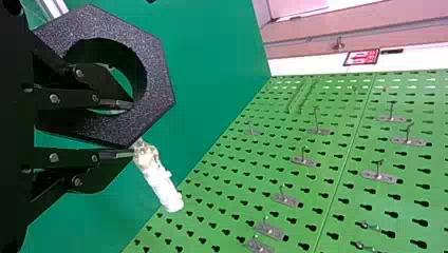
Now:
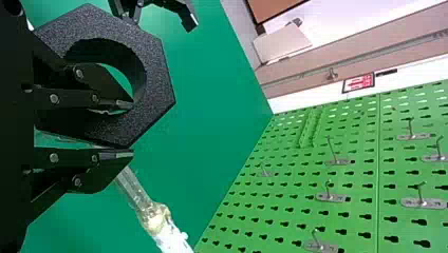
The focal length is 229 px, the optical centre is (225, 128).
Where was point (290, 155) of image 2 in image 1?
[277, 118]
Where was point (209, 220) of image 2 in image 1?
[194, 165]
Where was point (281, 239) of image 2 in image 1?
[254, 189]
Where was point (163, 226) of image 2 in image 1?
[151, 163]
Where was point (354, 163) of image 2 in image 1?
[333, 135]
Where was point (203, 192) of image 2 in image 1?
[192, 140]
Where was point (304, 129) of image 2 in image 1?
[297, 96]
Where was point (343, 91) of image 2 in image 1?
[345, 63]
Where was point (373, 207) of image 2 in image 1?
[337, 174]
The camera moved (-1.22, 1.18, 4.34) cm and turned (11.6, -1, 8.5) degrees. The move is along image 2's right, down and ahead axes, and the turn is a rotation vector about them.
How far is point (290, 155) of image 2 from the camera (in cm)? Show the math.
In image 1: (277, 118)
Lens distortion: small
Corrected for the turn = (277, 118) rotated by (-11.6, 1, -8.5) degrees = (283, 157)
Parallax in x = 283 - 290 = -7 px, too small to triangulate
Depth ~ 88.8 cm
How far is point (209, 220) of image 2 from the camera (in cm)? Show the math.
In image 1: (194, 165)
Lens distortion: small
Corrected for the turn = (194, 165) rotated by (-11.6, 1, -8.5) degrees = (206, 219)
Parallax in x = 206 - 209 = -3 px, too small to triangulate
Depth ~ 79.6 cm
